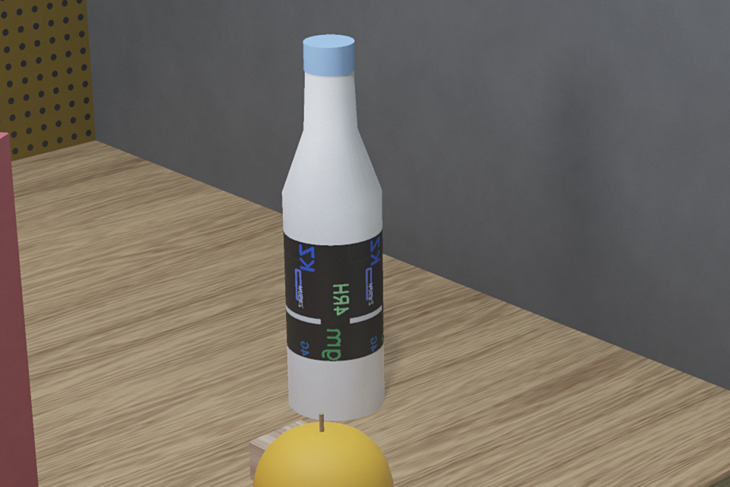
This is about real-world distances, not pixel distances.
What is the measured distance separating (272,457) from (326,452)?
3.0cm

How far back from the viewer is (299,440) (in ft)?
3.270

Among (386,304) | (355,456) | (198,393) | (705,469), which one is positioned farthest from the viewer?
(386,304)

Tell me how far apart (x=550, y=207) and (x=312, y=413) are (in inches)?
9.14

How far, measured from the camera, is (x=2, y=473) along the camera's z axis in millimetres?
1021

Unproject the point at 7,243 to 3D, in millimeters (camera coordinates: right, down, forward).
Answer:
(-188, 0, 1003)

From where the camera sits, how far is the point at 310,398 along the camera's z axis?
1.169 m

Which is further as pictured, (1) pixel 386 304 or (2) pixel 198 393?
(1) pixel 386 304

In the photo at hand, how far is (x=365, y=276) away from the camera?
1.144 m

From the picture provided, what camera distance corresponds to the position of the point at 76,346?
1281mm

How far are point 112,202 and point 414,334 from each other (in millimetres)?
366

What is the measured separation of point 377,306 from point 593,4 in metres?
0.239

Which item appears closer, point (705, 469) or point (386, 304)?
point (705, 469)

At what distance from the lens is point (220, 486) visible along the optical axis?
1.093 m

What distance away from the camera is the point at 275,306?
134.2cm

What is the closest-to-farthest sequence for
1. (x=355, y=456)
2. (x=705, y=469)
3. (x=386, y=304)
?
1. (x=355, y=456)
2. (x=705, y=469)
3. (x=386, y=304)

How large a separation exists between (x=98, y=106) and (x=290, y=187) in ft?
1.952

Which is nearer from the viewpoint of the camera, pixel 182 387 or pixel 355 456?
pixel 355 456

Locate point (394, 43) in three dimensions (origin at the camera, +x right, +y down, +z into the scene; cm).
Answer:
(2.1, -14.3, 136.6)

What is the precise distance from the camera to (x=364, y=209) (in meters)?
1.129

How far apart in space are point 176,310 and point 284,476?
0.372 m

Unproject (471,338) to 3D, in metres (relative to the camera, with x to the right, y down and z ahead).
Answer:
(0.071, 0.064, 1.284)

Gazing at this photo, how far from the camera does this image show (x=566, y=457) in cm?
112.0
